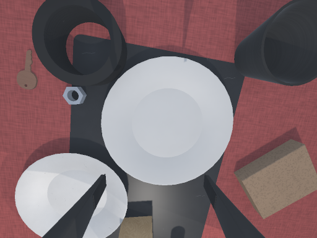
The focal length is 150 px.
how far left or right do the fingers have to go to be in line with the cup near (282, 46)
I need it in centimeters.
The lateral move that lines the hand up with the cup near (282, 46) is 18.8 cm right.
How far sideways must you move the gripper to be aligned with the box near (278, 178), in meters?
The off-center distance of the box near (278, 178) from the gripper centerline is 0.217 m right.
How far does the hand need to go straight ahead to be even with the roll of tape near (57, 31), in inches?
Only counting the approach direction, the roll of tape near (57, 31) is forward of the fingertip plane by 4.2 in.
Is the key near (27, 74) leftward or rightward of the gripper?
To bring the tool in line with the key near (27, 74), nudge it left.
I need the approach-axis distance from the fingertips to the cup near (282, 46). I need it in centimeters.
The approach-axis offset between the TCP and the cup near (282, 46) is 12.8 cm.
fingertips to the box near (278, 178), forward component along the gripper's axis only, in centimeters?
Looking down the gripper's axis, the fingertips are behind the box near (278, 178) by 11.8 cm.
